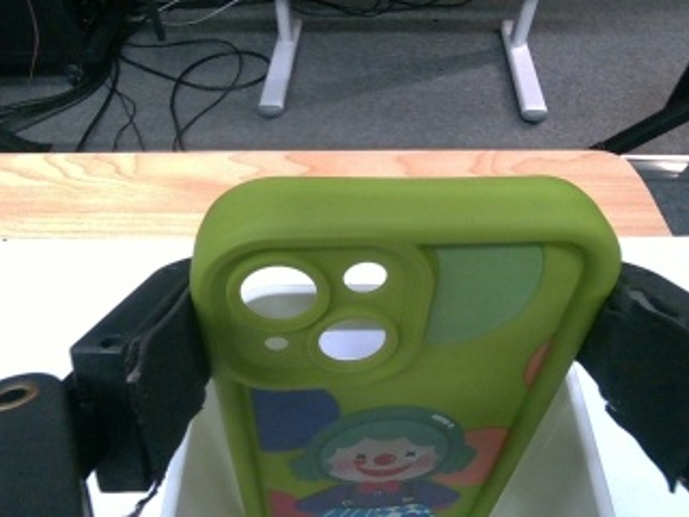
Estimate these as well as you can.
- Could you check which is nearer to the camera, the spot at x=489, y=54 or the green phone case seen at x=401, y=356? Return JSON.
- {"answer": "green phone case seen at x=401, y=356"}
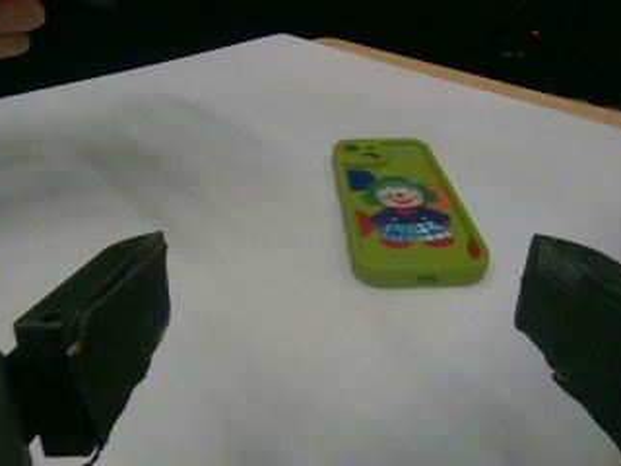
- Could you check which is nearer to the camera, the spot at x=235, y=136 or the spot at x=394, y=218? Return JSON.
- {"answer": "spot at x=394, y=218"}
